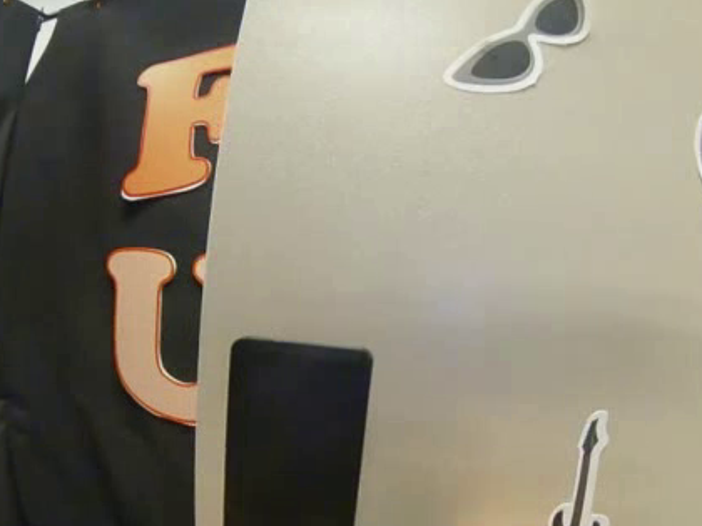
Along the camera's viewing axis, point <39, 102> is 81 centimeters out.
The distance between the lens and point <84, 164> is 79 centimeters.
The depth of point <142, 269> is 76 centimeters.
Along the camera's viewing axis, point <35, 204> is 79 centimeters out.
